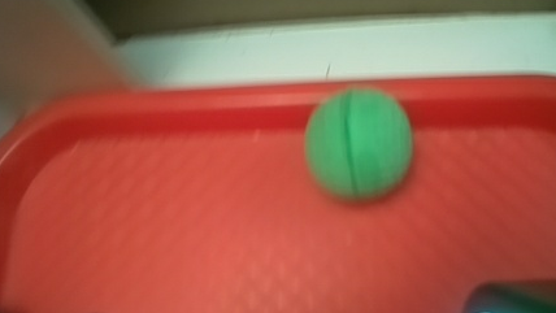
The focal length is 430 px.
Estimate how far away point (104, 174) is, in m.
0.203
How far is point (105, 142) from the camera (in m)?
0.208
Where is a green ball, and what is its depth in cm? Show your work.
Location: (359, 135)
Edge pixels: (359, 88), (359, 199)
Apparent span = 199 − 88 = 111 px
Physical span ≈ 4.1 cm
Depth = focal length × physical span ÷ apparent span = 430 × 4.1 ÷ 111 = 15.9 cm
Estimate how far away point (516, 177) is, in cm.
18.2
